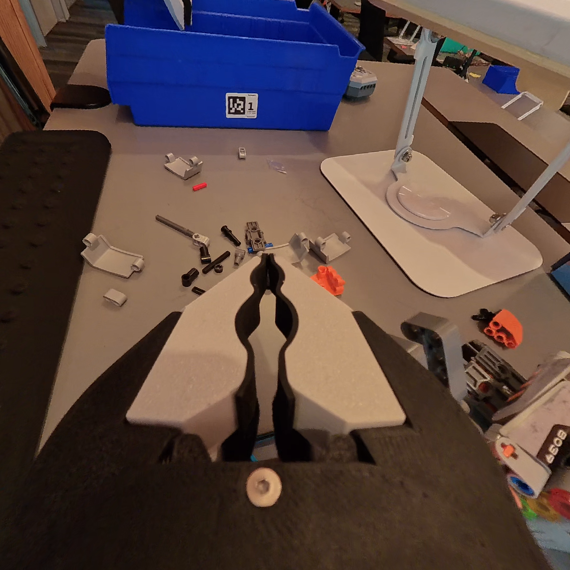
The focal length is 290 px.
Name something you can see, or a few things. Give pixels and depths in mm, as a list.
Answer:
- bin (220, 78): 339 mm
- grey connector (255, 236): 271 mm
- table (273, 196): 322 mm
- white stand (429, 223): 324 mm

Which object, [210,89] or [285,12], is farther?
[285,12]

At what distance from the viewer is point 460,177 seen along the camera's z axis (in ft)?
1.333

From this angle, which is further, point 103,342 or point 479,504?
point 103,342

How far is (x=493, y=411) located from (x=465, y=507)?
0.102 meters

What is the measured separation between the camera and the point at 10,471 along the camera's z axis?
0.136 m

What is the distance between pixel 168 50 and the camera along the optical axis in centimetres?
30.3

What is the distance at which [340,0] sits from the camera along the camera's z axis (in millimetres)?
3459

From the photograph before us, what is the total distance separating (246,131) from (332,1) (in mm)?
4348

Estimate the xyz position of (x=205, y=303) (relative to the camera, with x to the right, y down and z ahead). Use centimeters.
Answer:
(-2.7, 0.6, 9.6)

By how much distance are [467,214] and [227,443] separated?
341 millimetres

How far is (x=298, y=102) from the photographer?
15.18 inches

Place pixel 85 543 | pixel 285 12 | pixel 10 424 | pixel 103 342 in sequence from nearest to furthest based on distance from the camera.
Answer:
pixel 85 543
pixel 10 424
pixel 103 342
pixel 285 12

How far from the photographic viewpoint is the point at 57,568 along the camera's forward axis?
0.039m

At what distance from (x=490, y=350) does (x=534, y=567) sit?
0.391 feet

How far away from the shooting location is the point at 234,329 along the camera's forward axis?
0.086 metres

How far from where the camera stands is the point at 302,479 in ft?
0.167

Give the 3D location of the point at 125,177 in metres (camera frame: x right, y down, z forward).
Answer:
(-0.172, -0.115, 0.302)
